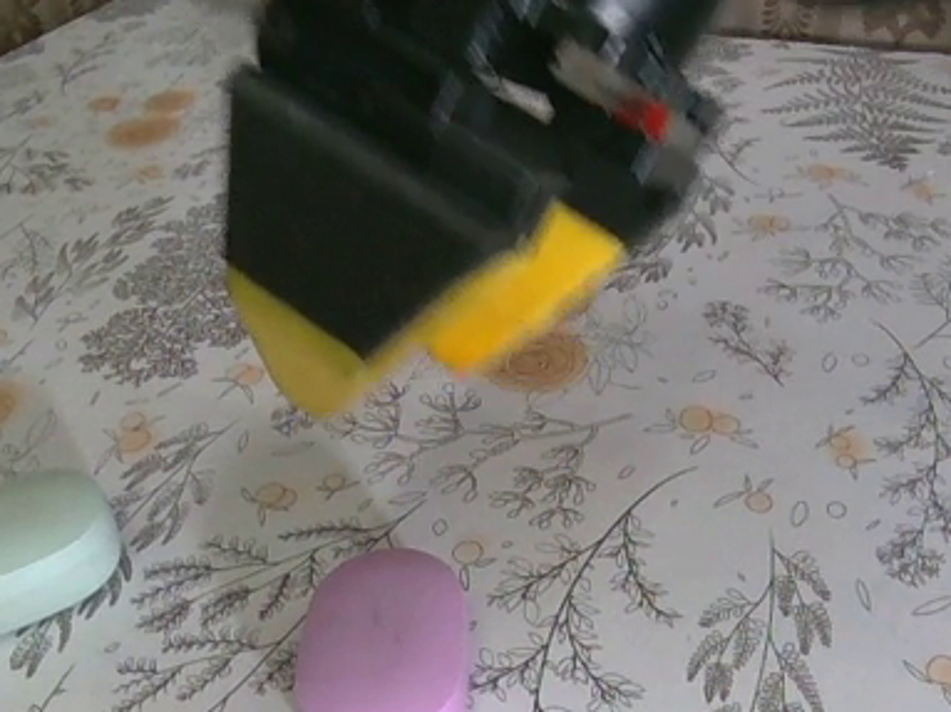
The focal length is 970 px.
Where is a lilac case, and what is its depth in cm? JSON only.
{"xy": [386, 638], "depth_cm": 23.0}
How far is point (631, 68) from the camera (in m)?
0.179
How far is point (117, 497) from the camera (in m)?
0.310
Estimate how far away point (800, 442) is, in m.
0.312
